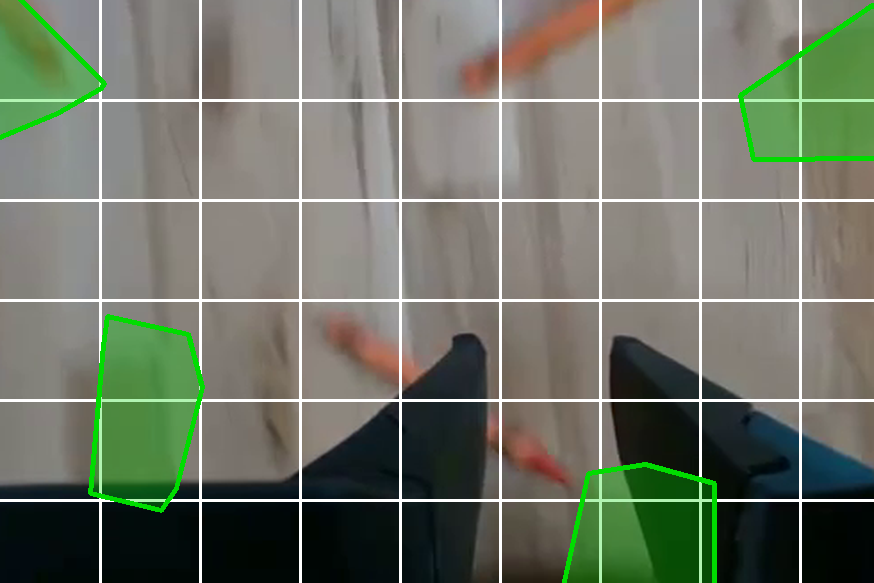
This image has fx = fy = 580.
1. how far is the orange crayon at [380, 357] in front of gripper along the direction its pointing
76 millimetres
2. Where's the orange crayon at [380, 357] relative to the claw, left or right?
left
